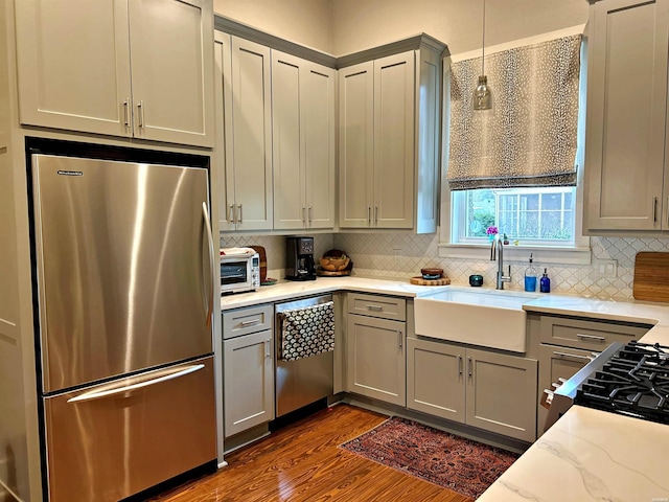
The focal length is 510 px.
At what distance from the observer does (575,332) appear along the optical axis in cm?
268

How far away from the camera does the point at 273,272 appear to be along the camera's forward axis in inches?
156

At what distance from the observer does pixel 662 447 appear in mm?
1100

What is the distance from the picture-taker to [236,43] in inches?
128

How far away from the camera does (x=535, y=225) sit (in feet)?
11.5

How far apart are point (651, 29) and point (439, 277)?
195cm

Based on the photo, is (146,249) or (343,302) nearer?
(146,249)

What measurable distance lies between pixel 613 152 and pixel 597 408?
1.91 m

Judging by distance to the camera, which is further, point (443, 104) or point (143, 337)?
point (443, 104)

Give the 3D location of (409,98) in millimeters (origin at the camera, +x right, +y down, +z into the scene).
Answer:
(530, -1078, 3588)

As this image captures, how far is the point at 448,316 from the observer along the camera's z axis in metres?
3.10

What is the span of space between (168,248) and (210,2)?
1.33 metres

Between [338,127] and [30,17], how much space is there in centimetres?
234

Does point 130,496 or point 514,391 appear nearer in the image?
point 130,496

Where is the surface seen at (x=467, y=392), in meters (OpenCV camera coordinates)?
(0.81, 0.86, 3.09)

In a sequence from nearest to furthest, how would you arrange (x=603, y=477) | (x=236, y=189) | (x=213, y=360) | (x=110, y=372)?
(x=603, y=477), (x=110, y=372), (x=213, y=360), (x=236, y=189)

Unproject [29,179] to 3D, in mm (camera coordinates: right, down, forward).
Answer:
(-1253, -294, 2080)

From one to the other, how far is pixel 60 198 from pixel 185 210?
23.6 inches

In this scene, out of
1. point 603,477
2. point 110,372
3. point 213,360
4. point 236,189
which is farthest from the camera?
point 236,189

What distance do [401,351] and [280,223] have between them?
1.23m

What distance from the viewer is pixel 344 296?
368cm

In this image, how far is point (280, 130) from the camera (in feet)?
11.8

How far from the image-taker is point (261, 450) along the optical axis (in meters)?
3.08
